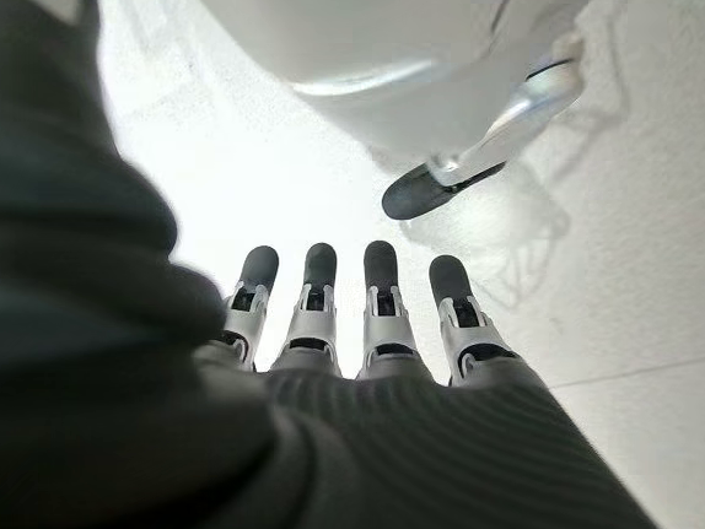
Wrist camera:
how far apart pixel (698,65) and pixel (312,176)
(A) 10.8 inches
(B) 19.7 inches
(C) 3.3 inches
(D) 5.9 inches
(B)
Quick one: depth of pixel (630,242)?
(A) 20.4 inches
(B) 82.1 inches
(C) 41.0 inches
(A)
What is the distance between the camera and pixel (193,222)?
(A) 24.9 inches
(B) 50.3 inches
(A)
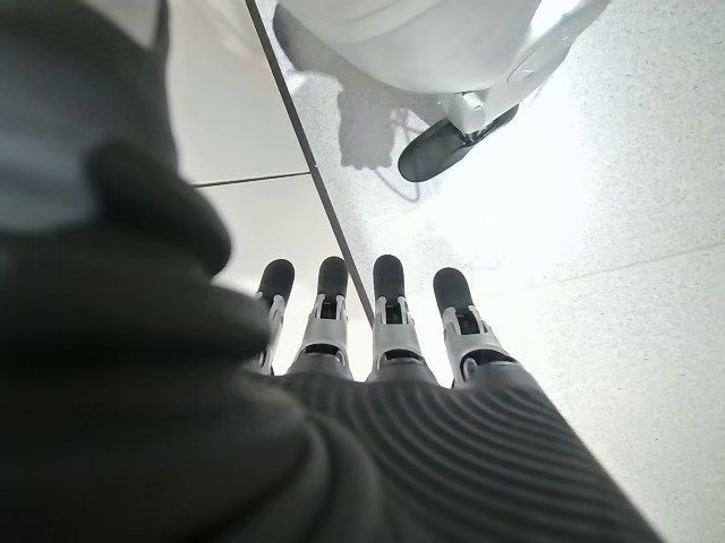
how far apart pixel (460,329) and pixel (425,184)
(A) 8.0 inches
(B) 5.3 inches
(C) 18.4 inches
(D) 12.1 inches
(C)
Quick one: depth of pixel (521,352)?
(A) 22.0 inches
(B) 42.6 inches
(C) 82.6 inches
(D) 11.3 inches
(A)
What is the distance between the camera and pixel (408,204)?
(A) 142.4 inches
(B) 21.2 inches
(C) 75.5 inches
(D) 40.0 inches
(B)
